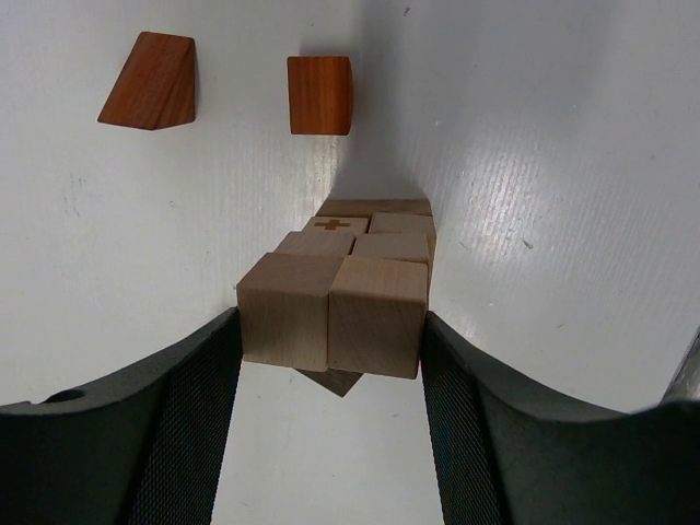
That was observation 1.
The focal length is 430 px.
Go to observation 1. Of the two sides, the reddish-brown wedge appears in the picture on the left.
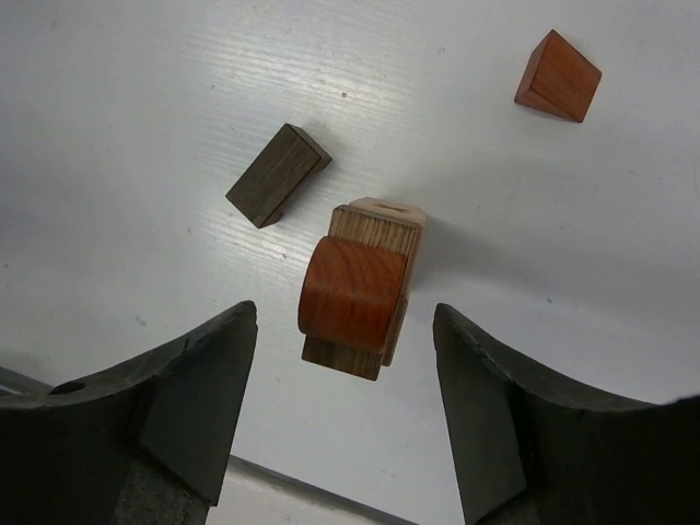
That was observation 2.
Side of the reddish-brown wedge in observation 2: right.
